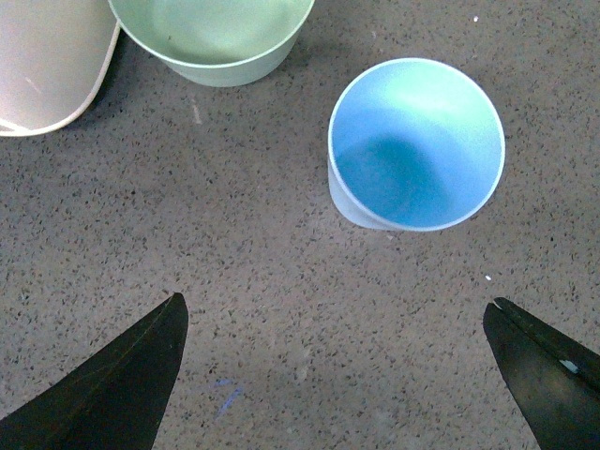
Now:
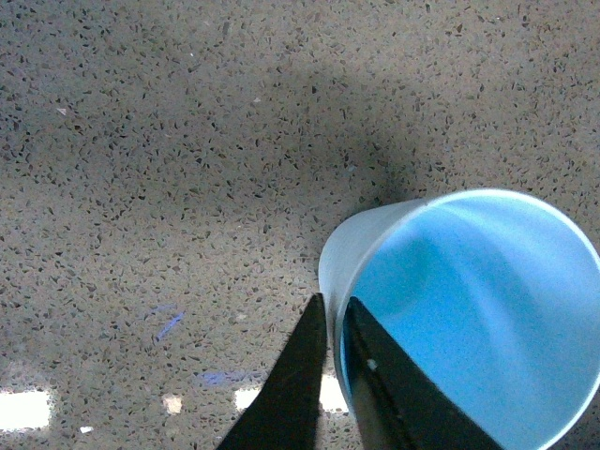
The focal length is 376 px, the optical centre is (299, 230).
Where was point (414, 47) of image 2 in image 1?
out of view
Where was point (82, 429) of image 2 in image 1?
out of view
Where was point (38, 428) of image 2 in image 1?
out of view
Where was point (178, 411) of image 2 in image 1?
out of view
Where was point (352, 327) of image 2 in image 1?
on the gripper
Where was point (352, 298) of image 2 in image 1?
on the gripper
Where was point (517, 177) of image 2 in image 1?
out of view
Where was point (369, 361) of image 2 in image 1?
on the gripper
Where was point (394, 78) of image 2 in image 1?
out of view
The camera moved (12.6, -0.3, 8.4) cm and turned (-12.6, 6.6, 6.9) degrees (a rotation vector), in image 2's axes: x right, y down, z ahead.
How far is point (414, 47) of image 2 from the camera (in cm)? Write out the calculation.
Same point in image 1: out of view, so can't triangulate
Estimated depth ≈ 17.3 cm
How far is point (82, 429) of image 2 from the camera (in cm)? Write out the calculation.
Same point in image 1: out of view, so can't triangulate
Estimated depth ≈ 16.1 cm
